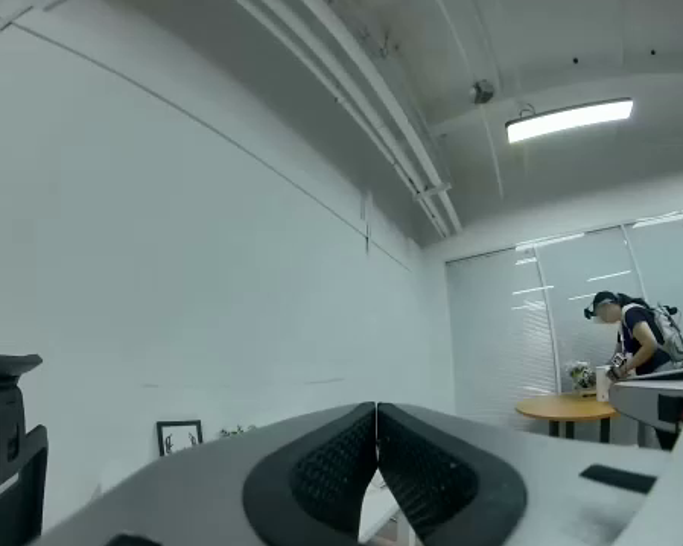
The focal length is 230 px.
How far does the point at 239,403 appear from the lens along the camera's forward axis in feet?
2.66

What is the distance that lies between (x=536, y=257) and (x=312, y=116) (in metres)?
2.67

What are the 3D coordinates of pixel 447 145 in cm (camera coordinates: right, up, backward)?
(133.3, 170.4, -261.6)

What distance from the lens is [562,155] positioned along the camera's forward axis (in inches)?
83.72

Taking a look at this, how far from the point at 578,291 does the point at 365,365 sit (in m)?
2.39

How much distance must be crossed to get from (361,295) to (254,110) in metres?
1.38

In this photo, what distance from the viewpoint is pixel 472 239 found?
2602 millimetres

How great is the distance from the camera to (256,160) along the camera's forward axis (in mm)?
1163

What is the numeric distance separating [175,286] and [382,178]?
229.6 centimetres

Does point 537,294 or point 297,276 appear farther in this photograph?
point 537,294

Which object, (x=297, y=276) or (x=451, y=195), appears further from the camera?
(x=451, y=195)

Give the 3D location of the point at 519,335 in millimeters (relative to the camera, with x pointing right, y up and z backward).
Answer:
(1866, -642, -1934)

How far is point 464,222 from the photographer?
2733 mm

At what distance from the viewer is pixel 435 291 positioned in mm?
2679

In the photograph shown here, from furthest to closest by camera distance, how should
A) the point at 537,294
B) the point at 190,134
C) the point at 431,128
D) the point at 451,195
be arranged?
the point at 451,195 > the point at 431,128 > the point at 537,294 > the point at 190,134

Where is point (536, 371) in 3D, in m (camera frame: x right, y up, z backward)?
(1.967, -0.997, -1.714)

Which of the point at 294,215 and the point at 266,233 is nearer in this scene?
the point at 266,233

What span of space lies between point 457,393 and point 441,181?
2.26 meters

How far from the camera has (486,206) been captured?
8.597 feet

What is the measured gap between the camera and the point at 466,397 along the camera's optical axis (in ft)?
6.79

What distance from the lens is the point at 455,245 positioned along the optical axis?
2.72 meters

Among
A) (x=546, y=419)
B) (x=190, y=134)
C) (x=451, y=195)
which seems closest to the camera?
(x=190, y=134)

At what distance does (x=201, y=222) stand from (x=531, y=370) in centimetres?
290.3
